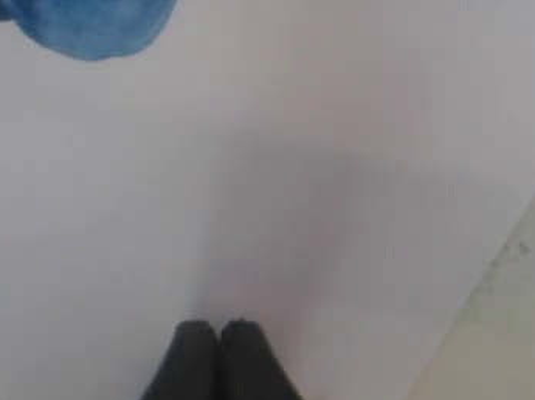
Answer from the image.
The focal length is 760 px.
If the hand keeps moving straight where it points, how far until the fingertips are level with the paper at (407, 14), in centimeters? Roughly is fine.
4 centimeters

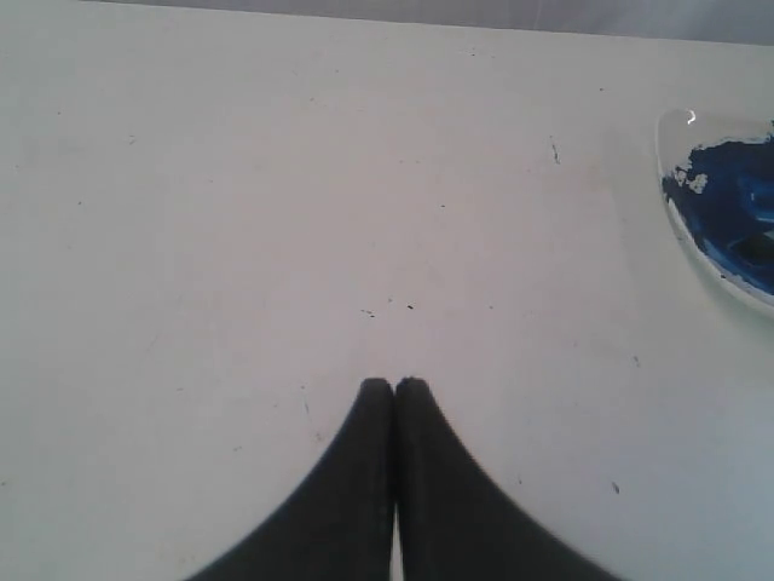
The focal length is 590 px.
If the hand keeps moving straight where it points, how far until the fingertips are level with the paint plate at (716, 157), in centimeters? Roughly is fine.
33 centimeters

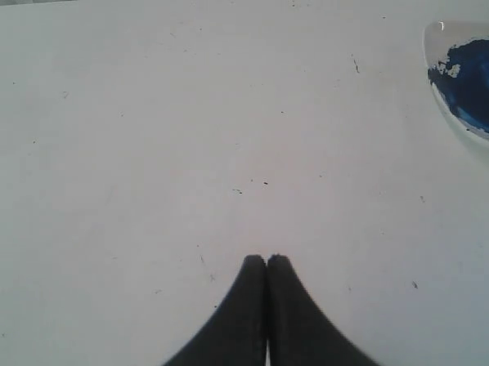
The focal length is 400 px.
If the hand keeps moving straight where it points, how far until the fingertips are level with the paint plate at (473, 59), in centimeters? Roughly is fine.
33 centimeters

